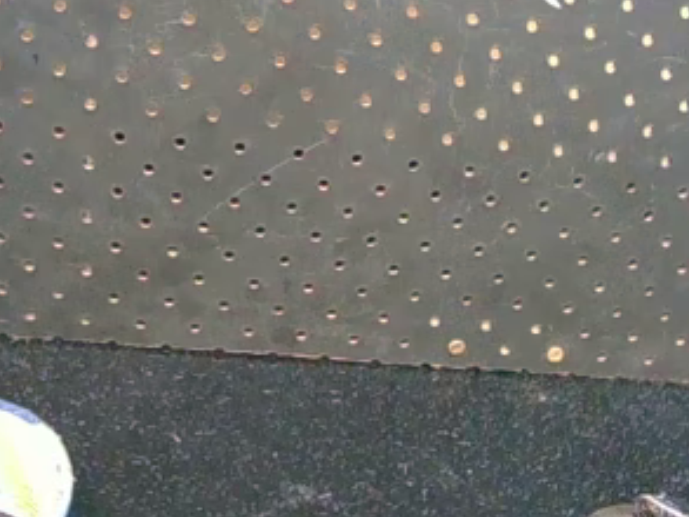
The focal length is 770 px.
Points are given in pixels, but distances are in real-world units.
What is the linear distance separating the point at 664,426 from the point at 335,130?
20.9 cm

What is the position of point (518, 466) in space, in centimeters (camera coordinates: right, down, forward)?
(7.3, 8.8, 33.2)

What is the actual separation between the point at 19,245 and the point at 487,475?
0.23 m

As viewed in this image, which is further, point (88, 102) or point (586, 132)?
point (586, 132)

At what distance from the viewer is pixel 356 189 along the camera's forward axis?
0.34 meters

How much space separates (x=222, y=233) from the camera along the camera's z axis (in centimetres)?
33.8

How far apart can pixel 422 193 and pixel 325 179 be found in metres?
0.04

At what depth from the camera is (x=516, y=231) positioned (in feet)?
1.16

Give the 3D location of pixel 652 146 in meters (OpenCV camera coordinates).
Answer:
(0.131, -0.048, 0.344)

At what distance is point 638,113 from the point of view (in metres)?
0.34

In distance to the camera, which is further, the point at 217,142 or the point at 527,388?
the point at 527,388

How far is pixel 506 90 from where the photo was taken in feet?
1.07

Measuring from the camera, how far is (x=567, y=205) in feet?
1.16

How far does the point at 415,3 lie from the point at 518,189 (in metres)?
0.09

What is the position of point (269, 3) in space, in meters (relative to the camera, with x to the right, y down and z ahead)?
(-0.030, -0.099, 0.299)

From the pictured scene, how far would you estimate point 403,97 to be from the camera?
32.2cm

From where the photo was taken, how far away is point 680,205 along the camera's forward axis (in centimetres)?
35.8

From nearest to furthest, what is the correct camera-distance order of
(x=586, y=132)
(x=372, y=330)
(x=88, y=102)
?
(x=88, y=102)
(x=586, y=132)
(x=372, y=330)

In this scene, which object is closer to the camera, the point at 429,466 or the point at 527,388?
the point at 429,466

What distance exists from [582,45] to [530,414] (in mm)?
164

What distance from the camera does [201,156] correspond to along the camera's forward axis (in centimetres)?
32.2

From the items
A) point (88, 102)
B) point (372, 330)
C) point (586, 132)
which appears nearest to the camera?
point (88, 102)

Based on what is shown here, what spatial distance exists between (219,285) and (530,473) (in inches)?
6.16
